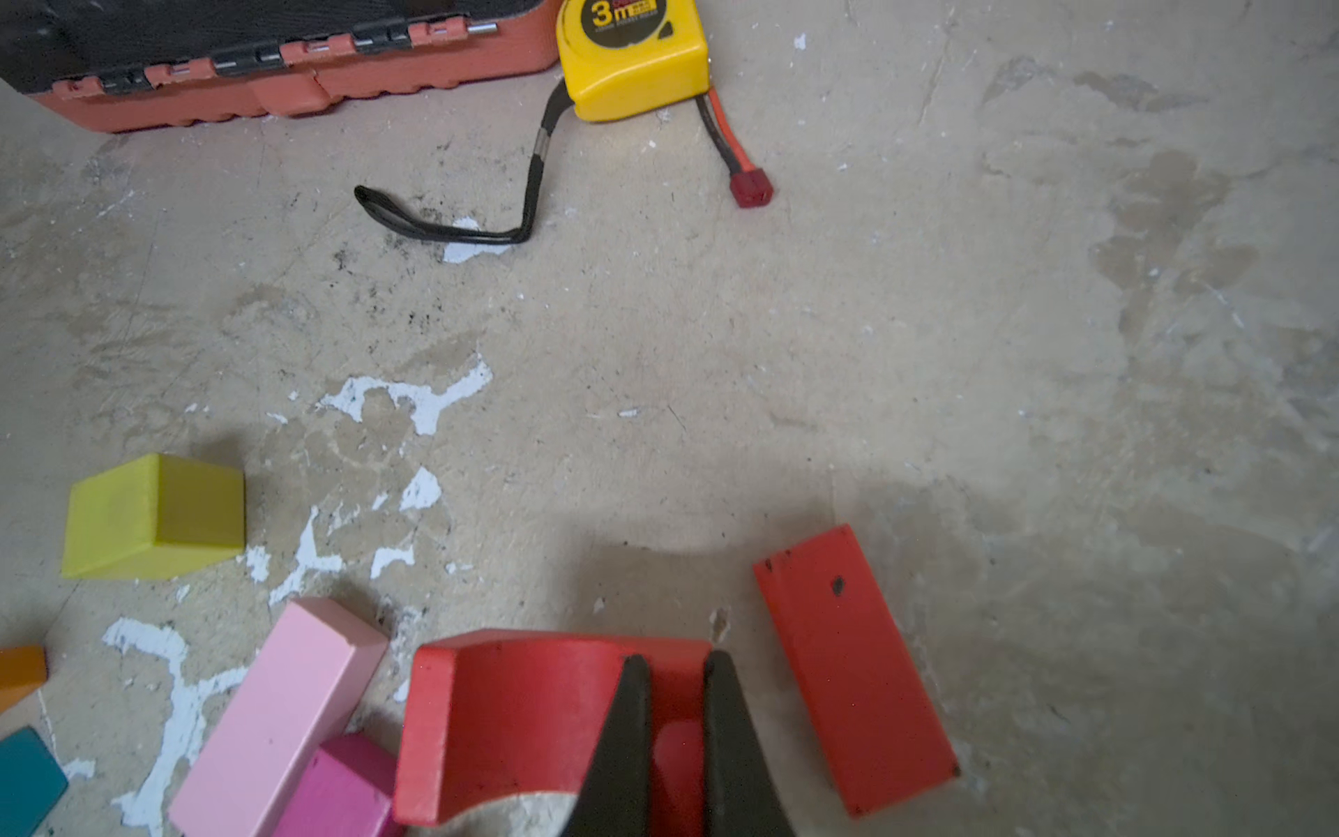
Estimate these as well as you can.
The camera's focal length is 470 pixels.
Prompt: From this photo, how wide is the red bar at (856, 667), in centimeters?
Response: 2.9 centimeters.

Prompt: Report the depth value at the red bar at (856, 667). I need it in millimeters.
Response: 122 millimeters.

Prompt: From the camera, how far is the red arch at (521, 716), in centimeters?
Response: 10.2 centimeters.

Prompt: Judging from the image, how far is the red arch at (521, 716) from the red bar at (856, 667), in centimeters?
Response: 8.3 centimeters.

